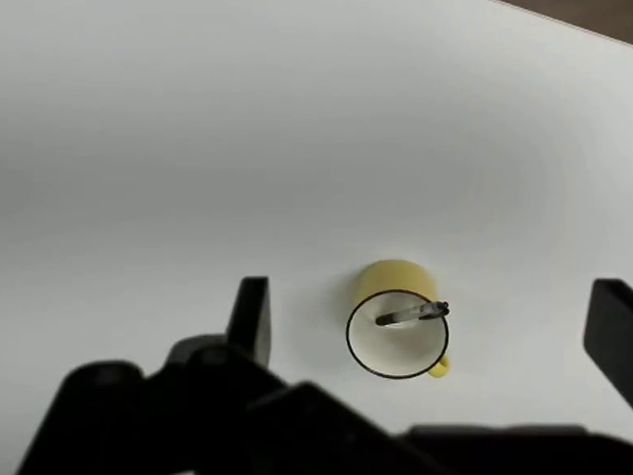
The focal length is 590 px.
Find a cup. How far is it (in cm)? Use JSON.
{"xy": [399, 350], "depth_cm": 59.8}
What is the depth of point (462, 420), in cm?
68.7
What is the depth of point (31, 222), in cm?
64.5
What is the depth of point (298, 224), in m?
0.617
